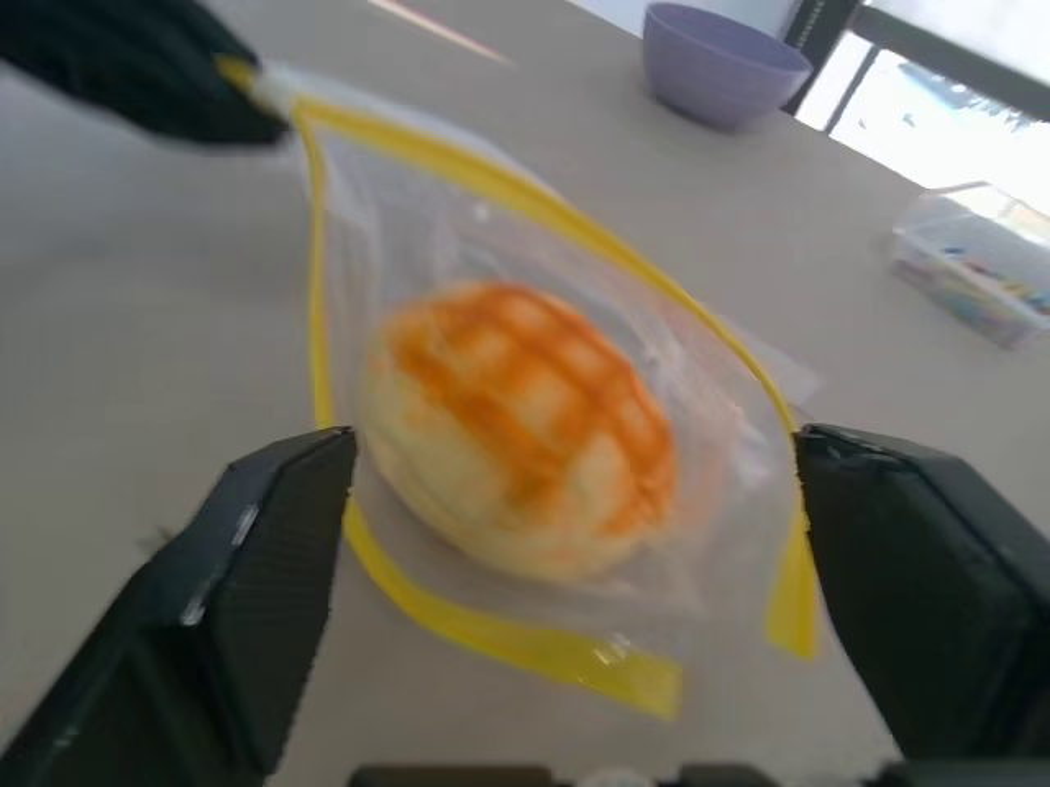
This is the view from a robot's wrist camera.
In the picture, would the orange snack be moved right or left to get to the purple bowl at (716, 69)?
right
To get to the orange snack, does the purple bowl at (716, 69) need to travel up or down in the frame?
down
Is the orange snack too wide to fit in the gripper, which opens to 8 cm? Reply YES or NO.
NO
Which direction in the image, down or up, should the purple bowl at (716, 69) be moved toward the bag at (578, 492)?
down
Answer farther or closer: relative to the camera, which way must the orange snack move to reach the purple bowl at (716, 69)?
farther
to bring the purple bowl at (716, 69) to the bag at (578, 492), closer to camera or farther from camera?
closer
